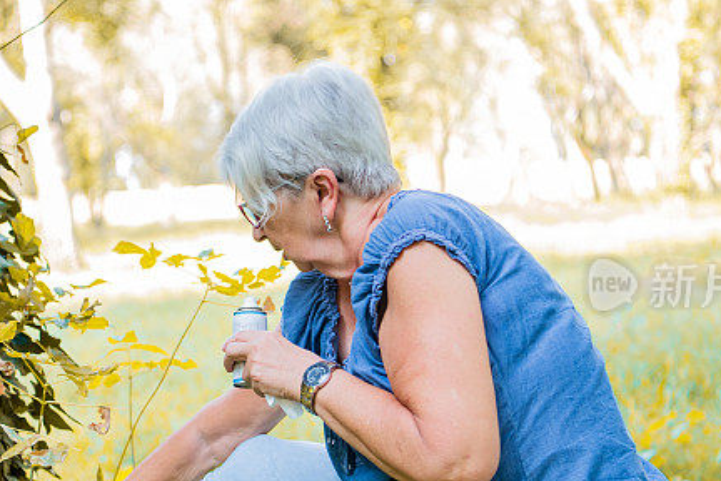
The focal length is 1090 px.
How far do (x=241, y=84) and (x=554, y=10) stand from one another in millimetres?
11183

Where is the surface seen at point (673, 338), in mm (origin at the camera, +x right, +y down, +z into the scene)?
(1894, 596, 6716)

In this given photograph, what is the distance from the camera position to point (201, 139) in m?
56.9

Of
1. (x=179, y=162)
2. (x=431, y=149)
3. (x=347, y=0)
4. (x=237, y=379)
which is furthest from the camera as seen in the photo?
(x=179, y=162)

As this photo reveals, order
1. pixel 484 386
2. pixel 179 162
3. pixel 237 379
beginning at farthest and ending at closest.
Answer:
pixel 179 162 → pixel 237 379 → pixel 484 386

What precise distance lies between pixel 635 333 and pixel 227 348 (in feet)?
18.0

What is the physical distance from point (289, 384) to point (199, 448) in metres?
0.54

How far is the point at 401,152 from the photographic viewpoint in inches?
812

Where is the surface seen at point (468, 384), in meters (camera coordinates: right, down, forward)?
(0.17, 0.23, 1.71)

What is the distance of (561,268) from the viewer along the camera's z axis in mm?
11160

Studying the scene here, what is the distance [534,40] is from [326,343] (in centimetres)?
3077

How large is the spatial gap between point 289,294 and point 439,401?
0.70 meters

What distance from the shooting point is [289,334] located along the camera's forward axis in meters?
2.29

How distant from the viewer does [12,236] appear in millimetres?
2352

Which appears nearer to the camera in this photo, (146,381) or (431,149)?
(146,381)

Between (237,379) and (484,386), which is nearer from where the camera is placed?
(484,386)

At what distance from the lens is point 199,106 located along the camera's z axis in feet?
181

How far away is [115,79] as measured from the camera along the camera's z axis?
3776 cm

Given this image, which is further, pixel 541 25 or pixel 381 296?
pixel 541 25

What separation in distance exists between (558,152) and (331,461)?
46054 mm

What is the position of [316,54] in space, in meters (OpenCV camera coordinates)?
(-0.93, -3.86, 22.77)

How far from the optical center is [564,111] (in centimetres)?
3761

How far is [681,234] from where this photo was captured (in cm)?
1327
